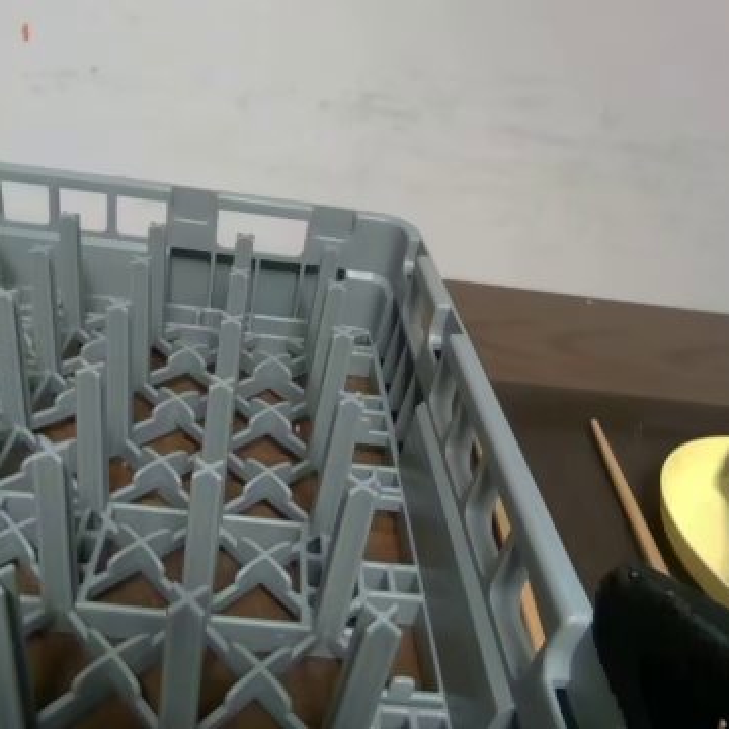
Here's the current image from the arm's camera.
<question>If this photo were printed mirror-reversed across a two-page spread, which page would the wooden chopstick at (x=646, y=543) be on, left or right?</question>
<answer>left</answer>
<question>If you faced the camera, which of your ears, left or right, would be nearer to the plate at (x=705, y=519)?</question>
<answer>left</answer>
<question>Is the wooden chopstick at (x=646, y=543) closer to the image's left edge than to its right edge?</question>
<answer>no</answer>
